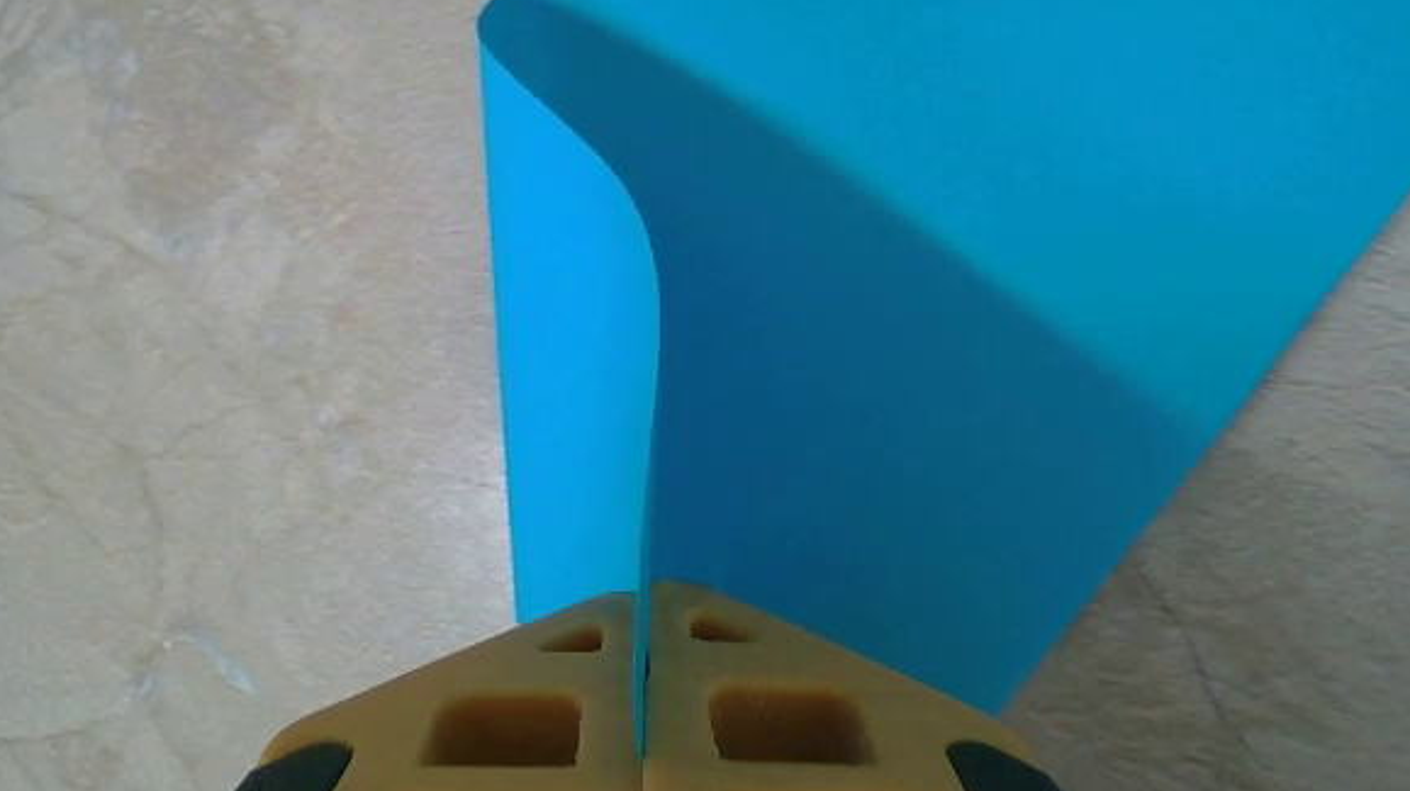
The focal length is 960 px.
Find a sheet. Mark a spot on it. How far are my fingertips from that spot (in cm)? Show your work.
Where the fingertips would meet: pixel (651, 632), depth ≈ 9.4 cm
Sheet: pixel (968, 193), depth ≈ 9.7 cm
Forward = object depth − fingertip depth = 9.7 − 9.4 = 0.3 cm
Right of the fingertips ≈ 3.2 cm
Down from the fingertips ≈ -4.3 cm
Total distance = √(forward² + right² + down²) = √(0.3² + 3.2² + (-4.3)²) = 5.4 cm
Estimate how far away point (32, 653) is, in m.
0.166
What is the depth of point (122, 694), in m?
0.154
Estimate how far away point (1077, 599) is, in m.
0.091
